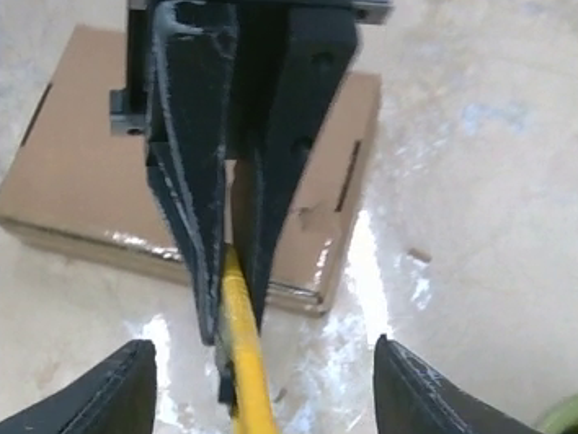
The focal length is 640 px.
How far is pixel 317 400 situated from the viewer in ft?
1.522

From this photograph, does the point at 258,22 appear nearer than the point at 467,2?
Yes

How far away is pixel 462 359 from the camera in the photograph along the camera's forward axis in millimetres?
467

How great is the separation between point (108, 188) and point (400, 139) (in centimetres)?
24.2

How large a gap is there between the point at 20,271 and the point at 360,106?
0.309 metres

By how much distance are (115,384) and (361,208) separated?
42.6 centimetres

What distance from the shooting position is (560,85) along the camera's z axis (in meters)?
0.556

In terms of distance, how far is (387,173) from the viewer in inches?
21.09

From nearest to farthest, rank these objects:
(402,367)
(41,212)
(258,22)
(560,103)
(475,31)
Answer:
(402,367)
(258,22)
(41,212)
(560,103)
(475,31)

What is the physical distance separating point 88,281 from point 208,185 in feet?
1.132

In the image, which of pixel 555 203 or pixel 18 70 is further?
pixel 18 70

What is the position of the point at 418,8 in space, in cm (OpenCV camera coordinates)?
(11.7, -18.7, 60.3)

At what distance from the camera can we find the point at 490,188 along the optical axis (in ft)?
1.713

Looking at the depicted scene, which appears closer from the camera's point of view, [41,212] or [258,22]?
[258,22]

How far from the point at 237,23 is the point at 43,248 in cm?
40.1

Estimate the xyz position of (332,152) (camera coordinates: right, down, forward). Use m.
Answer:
(0.031, -0.046, 0.477)

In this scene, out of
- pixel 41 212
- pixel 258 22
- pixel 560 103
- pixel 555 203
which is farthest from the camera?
pixel 560 103

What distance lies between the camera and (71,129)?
506mm

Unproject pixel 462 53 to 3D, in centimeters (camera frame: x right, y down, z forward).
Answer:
(15.1, -14.2, 57.8)

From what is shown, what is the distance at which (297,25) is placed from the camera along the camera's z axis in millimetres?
189

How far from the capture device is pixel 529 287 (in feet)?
1.590

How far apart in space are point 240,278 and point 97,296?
1.052ft

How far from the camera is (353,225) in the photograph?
1.685ft
